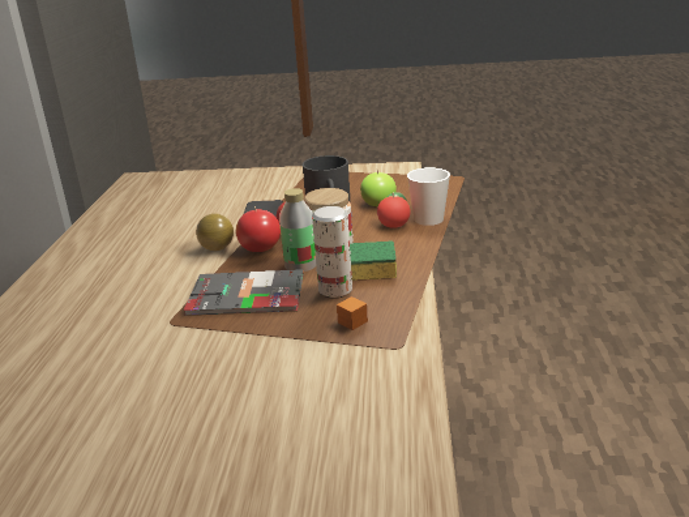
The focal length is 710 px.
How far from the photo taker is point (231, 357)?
95.8 cm

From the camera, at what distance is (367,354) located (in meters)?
0.94

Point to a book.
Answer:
(245, 293)

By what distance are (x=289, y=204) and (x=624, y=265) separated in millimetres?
1627

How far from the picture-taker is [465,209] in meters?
2.89

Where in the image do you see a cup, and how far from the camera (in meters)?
(428, 195), 1.267 meters

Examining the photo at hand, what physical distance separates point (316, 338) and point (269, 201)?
0.52 m

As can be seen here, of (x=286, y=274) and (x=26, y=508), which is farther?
(x=286, y=274)

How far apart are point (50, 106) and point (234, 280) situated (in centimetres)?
124.9

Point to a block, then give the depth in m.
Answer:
[351, 313], 0.984 m

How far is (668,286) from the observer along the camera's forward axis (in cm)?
224.2

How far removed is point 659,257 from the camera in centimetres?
241.7

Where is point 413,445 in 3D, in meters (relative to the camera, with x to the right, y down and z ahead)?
(0.075, 0.206, 0.782)

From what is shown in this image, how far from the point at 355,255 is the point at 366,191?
269 mm

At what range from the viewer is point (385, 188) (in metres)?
1.36

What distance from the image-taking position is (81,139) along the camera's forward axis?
2188mm

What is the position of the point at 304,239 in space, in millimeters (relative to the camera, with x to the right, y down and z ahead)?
(-65, -31, 1143)

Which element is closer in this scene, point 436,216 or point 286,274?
point 286,274

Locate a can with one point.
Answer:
(332, 251)

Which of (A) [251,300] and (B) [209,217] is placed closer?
(A) [251,300]

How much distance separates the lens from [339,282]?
106.6cm
